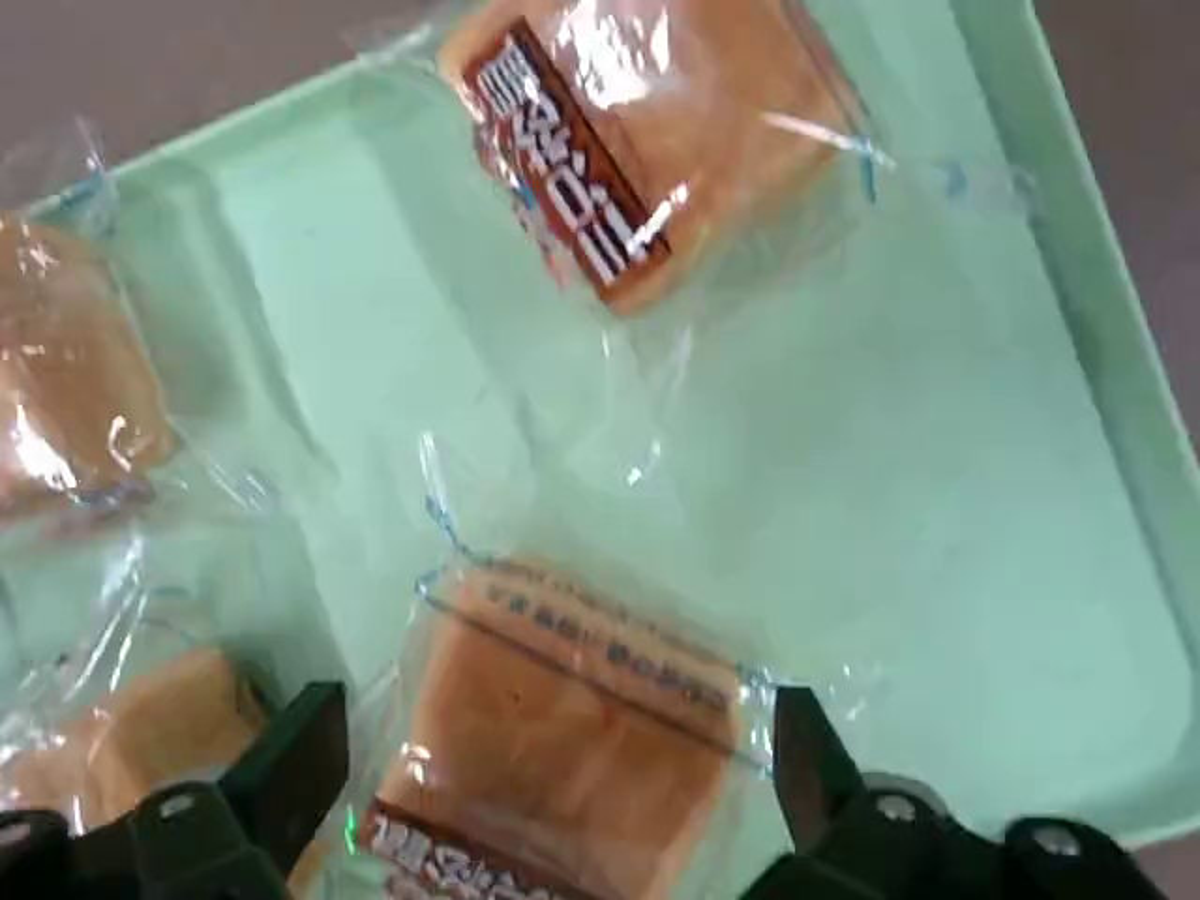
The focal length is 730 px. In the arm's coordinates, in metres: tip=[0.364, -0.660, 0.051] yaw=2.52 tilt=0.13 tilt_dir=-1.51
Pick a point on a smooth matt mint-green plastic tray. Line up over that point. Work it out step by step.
Smooth matt mint-green plastic tray: at (960, 458)
Where the gripper would land: (565, 694)
Gap right in the image ≈ 0.100 m
Gap up in the image ≈ 0.049 m
Image right, in the arm's axes = (cos(yaw), sin(yaw)) = (cos(2.52), sin(2.52)) = (-0.813, 0.582)
Image up, in the arm's axes = (-sin(yaw), cos(yaw)) = (-0.582, -0.813)
Move = gap right × image right + gap up × image up = 0.100 × (-0.813, 0.582) + 0.049 × (-0.582, -0.813) = (-0.110, 0.018) m
New position = tip + move = (0.364, -0.660) + (-0.110, 0.018) = (0.254, -0.642) m
Length of the move = √((-0.110)² + 0.018²) = 0.111 m
Lined up before moving (within 0.02 m)? 0.111 ≥ 0.02, so no
